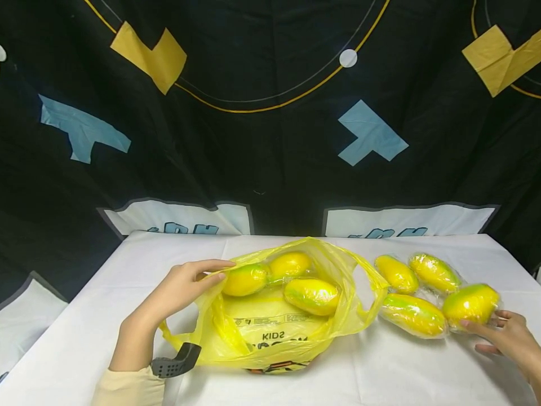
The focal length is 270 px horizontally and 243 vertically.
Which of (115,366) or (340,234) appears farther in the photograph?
(340,234)

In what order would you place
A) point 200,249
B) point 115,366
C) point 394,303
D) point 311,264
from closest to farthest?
point 115,366 < point 394,303 < point 311,264 < point 200,249

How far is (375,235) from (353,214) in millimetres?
112

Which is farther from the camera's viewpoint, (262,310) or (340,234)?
(340,234)

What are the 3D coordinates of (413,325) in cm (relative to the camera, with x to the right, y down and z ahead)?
(24.5, 23.4, 44.9)

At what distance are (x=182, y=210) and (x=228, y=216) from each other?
0.386 ft

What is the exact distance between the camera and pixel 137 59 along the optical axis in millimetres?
457

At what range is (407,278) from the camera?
51.9 cm

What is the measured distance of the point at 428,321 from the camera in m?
0.448

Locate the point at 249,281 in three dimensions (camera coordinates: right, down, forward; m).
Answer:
(-0.039, 0.170, 0.540)

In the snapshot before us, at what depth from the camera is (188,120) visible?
55.4 centimetres

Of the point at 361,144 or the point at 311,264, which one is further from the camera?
the point at 311,264

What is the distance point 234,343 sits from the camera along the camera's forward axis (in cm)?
48.4

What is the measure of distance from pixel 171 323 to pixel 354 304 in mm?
332

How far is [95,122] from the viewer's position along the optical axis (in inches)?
21.56

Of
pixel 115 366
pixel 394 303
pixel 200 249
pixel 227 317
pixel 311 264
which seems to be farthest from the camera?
pixel 200 249

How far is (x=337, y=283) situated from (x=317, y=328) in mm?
97

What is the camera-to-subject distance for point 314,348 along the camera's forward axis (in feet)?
1.352

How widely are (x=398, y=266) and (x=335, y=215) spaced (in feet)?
0.650

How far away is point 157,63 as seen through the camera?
50.2 centimetres

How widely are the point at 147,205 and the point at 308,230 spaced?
1.371ft

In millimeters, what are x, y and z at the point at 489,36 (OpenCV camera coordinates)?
(345, -294, 401)

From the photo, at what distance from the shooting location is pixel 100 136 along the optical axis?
56.6 cm
